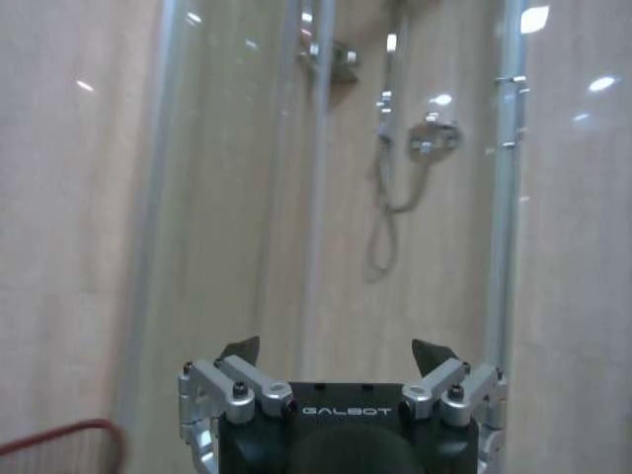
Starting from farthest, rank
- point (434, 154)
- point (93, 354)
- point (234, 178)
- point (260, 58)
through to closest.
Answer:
point (434, 154) → point (260, 58) → point (234, 178) → point (93, 354)

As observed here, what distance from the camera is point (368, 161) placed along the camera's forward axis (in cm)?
146.4

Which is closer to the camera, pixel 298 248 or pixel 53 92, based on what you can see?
pixel 53 92

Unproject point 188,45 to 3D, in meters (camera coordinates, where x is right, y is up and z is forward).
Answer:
(-0.386, 0.417, 0.913)

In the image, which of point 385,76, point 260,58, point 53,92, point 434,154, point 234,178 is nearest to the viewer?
point 53,92

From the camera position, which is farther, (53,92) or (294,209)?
(294,209)

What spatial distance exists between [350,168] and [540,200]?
0.760m

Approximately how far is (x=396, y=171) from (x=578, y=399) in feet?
2.902

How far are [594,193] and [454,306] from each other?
0.551 m

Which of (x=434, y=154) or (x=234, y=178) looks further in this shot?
(x=434, y=154)

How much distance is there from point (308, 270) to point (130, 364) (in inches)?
33.71

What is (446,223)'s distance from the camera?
4.253ft

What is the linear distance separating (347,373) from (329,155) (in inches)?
30.03

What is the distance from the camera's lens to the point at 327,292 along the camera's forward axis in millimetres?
1464

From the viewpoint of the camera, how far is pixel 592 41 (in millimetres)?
1150

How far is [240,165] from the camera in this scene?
3.600 ft

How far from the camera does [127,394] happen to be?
759mm

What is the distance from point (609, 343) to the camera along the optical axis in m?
1.042

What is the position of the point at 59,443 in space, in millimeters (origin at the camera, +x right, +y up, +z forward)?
(-532, -310, 641)

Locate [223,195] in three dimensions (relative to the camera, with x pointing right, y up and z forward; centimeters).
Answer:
(-31.6, 10.7, 102.2)

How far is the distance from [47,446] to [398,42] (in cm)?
154.4

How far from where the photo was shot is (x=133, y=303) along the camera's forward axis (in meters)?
0.777

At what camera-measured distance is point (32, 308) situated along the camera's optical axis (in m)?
0.629
